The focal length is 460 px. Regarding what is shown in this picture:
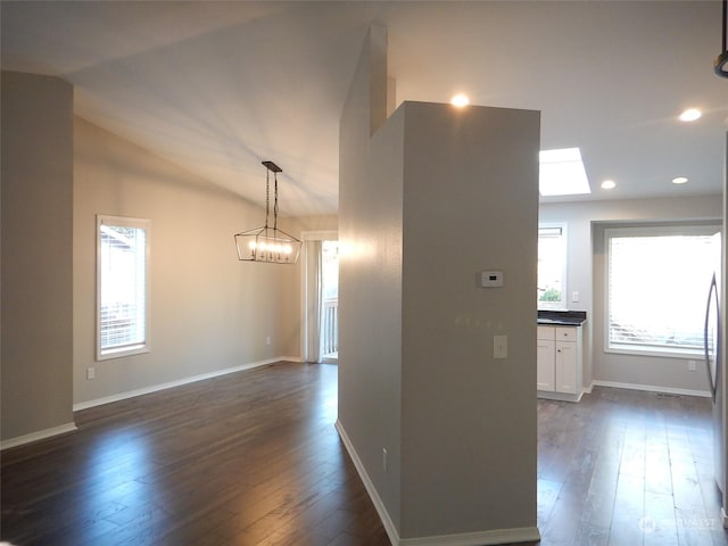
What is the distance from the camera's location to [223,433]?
4.17m

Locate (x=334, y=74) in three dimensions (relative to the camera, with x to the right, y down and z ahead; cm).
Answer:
(-23, -156, 359)

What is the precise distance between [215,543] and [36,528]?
1.07m

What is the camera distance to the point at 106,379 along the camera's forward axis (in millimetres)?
5176

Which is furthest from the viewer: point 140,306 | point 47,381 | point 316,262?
point 316,262

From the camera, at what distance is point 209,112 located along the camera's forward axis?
4363 millimetres

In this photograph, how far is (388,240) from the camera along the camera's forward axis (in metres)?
2.67

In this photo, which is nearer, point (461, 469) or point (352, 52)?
point (461, 469)

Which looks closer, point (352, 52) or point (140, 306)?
point (352, 52)

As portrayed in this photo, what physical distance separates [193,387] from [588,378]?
507 cm

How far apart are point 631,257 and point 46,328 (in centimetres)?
662

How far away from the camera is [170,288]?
5.91 metres

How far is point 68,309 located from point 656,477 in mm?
5029

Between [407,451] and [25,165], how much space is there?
3933 mm

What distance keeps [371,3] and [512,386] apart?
2.34 m

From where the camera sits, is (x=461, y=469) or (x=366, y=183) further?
(x=366, y=183)

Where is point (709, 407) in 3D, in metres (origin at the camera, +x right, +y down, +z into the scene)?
(3.80, 1.48, 5.05)

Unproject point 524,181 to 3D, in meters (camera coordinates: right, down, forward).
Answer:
(0.89, -0.50, 2.53)

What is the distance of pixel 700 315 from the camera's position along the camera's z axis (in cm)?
558

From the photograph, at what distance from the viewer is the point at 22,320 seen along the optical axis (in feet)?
12.8

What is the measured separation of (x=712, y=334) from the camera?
127 inches

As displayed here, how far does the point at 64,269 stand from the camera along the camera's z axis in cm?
418

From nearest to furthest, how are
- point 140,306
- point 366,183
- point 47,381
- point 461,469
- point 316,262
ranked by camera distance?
1. point 461,469
2. point 366,183
3. point 47,381
4. point 140,306
5. point 316,262
